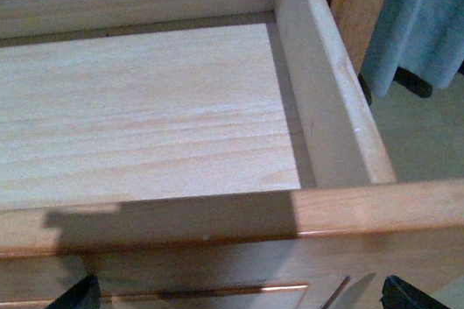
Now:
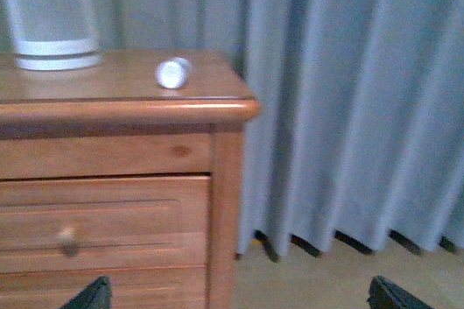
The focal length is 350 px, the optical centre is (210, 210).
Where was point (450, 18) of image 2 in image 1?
out of view
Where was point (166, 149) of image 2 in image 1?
out of view
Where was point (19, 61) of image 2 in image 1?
out of view
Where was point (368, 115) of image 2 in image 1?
out of view
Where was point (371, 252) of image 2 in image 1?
out of view
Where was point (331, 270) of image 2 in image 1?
[436, 126]
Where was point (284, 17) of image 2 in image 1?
out of view
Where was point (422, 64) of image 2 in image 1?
out of view
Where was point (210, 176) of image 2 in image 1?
out of view
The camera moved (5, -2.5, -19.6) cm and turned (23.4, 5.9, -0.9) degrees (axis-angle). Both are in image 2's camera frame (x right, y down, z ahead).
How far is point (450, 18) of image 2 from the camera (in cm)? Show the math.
Match in image 1: out of view, so can't triangulate
Estimated depth ≈ 65.4 cm
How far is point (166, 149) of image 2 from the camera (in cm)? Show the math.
Match in image 1: out of view, so can't triangulate
Estimated depth ≈ 42.5 cm
